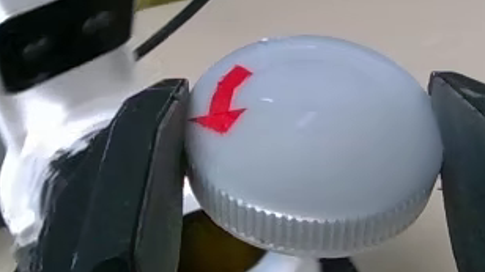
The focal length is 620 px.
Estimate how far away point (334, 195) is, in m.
0.107
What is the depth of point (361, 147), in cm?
11.4
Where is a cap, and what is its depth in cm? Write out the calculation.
Position in the image: (312, 139)
Edge pixels: (186, 146), (441, 146)
Size in pixels = 441 − 186 = 255 px
Real size ≈ 4.9 cm
Depth = focal length × real size / size in pixels = 620 × 4.9 / 255 = 11.9 cm
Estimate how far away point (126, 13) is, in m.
0.165
